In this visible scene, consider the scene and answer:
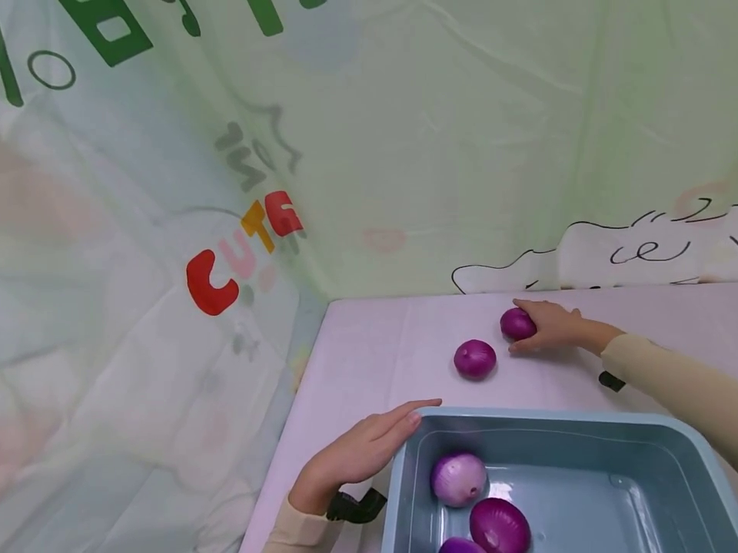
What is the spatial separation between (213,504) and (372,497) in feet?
0.78

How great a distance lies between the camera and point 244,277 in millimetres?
607

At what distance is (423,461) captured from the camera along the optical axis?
0.48 metres

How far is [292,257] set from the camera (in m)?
0.75

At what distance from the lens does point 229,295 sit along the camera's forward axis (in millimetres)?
574

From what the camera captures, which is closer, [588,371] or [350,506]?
[350,506]

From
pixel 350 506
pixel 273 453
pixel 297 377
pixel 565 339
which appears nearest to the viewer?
pixel 350 506

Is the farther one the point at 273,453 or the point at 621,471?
the point at 273,453

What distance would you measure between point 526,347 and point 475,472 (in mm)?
251

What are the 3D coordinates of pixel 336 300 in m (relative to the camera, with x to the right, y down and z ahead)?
(-0.081, 0.066, 0.917)

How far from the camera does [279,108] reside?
1.661 ft

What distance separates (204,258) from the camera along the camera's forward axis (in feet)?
1.75

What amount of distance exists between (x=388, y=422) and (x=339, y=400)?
27.0cm

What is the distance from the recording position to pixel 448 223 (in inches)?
25.53

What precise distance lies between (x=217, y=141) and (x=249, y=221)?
14.1 centimetres

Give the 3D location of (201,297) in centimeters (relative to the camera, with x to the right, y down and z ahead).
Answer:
(-23.6, 3.2, 53.1)

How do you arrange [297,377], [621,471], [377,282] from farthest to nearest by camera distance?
[377,282] → [297,377] → [621,471]

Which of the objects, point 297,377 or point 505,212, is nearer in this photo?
point 505,212

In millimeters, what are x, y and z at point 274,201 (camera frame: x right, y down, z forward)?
(-173, -153, 683)

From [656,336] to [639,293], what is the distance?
108 millimetres

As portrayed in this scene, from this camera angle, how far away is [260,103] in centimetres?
50.8

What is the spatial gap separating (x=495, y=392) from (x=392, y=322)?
273mm

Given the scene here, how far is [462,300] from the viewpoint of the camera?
80.6cm
